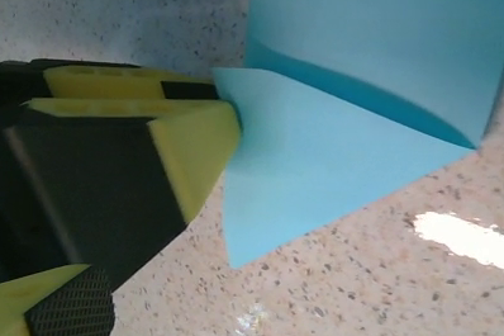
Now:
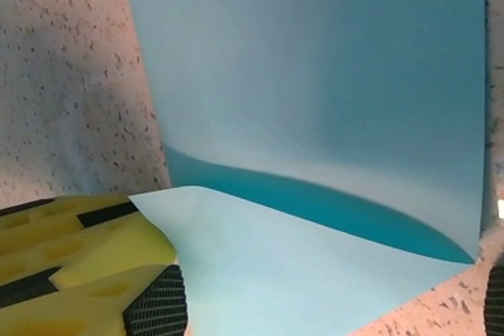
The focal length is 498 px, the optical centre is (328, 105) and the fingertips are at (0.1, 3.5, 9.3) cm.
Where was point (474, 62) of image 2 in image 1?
out of view
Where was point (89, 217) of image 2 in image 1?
[171, 87]
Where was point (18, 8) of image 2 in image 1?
out of view
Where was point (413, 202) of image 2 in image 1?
[438, 104]
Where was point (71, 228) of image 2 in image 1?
[157, 93]
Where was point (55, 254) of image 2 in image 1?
[148, 109]
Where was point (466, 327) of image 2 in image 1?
[454, 212]
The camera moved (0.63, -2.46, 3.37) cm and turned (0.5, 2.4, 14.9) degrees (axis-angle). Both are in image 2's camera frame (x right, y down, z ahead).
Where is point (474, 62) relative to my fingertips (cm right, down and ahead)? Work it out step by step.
In image 1: out of view, so can't triangulate
Estimated depth ≈ 8.1 cm
Right of the camera = (x - centre x) * depth / focal length = (474 - 328) * 8.1 / 498 = 2.4 cm
Down from the camera = (y - centre y) * depth / focal length = (62 - 105) * 8.1 / 498 = -0.7 cm
From the fingertips = (right, down, depth) - fingertips = (2.4, -0.7, 8.1) - (0.1, 3.5, 9.3) = (2.3, -4.2, -1.2) cm
Would closing now pinch that exact spot? no
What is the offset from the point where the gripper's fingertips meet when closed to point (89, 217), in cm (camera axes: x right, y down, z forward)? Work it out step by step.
In image 1: (171, 87)
Lens distortion: small
Corrected for the turn = (171, 87) rotated by (-0.5, -2.4, -14.9) degrees = (149, 135)
Disparity in y = 135 - 217 = -82 px
Pixels from centre = 135 - 105 = 30 px
Depth = (focal length * move down - pixels from centre * move ahead) / disparity = (498 * (-2.46) - 30 * 3.37) / (-82) = (-1225.08 - 101.1) / (-82) = -1326.18 / (-82) = 16.2 cm
Right of the camera = (x - centre x) * depth / focal length = (89 - 328) * 16.2 / 498 = -7.8 cm
Down from the camera = (y - centre y) * depth / focal length = (217 - 105) * 16.2 / 498 = 3.6 cm
From the fingertips = (right, down, depth) - fingertips = (-7.8, 3.6, 16.2) - (0.1, 3.5, 9.3) = (-7.9, 0.1, 6.9) cm
Would closing now pinch that exact spot? no
